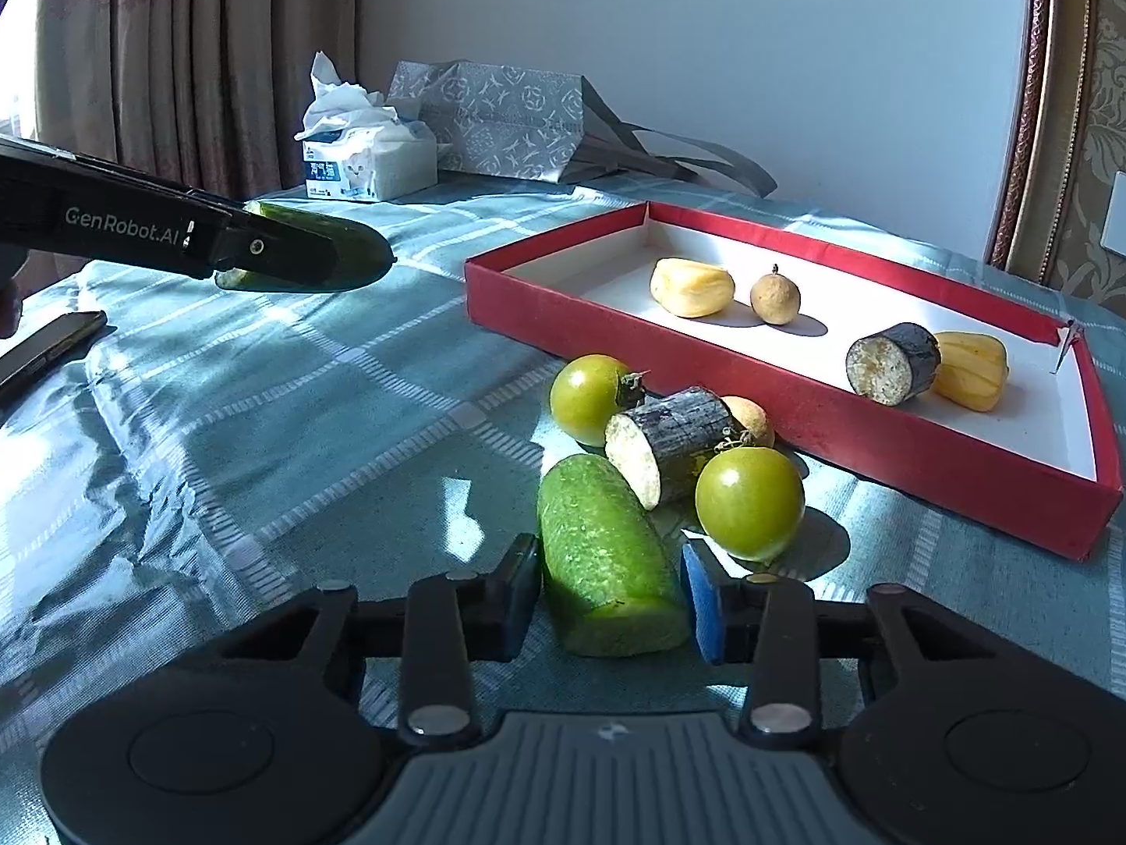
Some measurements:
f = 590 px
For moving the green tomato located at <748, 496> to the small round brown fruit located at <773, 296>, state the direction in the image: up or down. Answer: Up
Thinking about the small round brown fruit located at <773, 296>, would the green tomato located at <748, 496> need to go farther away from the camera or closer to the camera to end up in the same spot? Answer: Farther
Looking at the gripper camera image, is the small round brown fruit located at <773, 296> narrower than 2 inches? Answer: Yes
